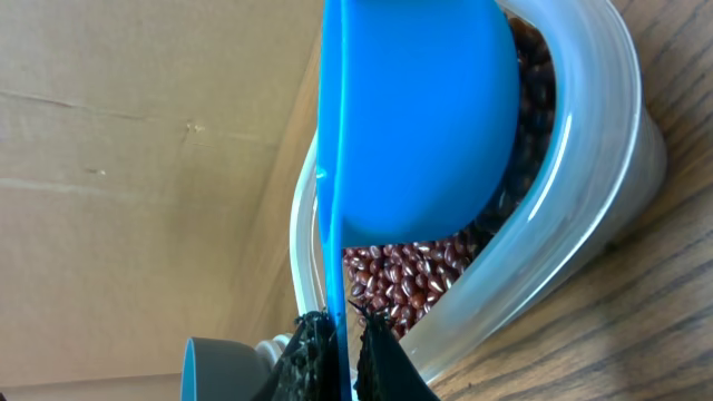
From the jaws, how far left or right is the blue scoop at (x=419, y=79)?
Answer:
right: 0.6 inches
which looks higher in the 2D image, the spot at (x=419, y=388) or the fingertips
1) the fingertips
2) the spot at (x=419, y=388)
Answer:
1
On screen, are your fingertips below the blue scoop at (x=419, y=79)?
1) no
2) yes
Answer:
2
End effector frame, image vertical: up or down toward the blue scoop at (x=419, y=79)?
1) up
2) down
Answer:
1
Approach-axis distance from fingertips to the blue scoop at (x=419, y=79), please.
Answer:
0.4 inches
